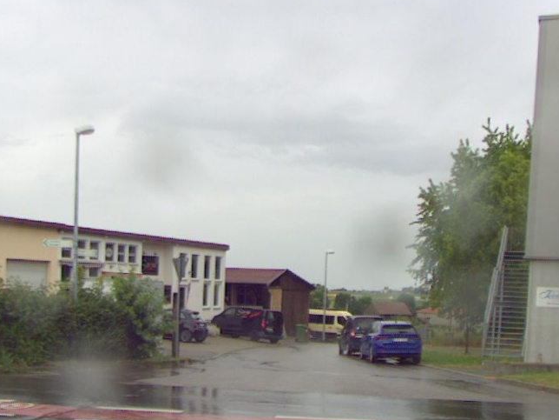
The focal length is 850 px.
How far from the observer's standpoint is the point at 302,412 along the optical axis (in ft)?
42.0

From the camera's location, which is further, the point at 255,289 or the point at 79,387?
the point at 255,289

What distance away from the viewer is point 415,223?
78880 mm

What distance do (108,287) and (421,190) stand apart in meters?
59.7

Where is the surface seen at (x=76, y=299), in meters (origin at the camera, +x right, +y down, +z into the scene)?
(-5.51, 2.29, 22.71)

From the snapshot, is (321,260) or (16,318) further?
(321,260)

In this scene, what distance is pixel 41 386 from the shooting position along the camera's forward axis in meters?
21.5

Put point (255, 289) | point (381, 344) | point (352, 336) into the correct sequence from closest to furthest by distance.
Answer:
point (381, 344) < point (352, 336) < point (255, 289)

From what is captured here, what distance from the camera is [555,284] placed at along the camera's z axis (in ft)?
94.8

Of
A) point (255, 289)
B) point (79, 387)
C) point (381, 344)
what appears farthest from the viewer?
point (255, 289)

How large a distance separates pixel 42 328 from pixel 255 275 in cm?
3687

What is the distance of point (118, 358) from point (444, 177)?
59473mm

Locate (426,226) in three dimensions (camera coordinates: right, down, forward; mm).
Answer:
(13205, 1603, 80558)

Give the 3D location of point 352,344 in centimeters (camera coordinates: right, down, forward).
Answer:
(314, 564, 3739)

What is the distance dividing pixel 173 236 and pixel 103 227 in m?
6.89

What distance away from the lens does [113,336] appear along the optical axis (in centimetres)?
2380

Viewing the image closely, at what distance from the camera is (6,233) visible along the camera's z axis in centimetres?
3570

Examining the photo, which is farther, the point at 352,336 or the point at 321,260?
the point at 321,260

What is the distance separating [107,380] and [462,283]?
1946cm

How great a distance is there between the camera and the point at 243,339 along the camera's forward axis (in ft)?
144

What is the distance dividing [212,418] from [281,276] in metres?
49.1

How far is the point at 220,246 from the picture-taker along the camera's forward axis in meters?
54.0

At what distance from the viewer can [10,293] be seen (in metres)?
21.3
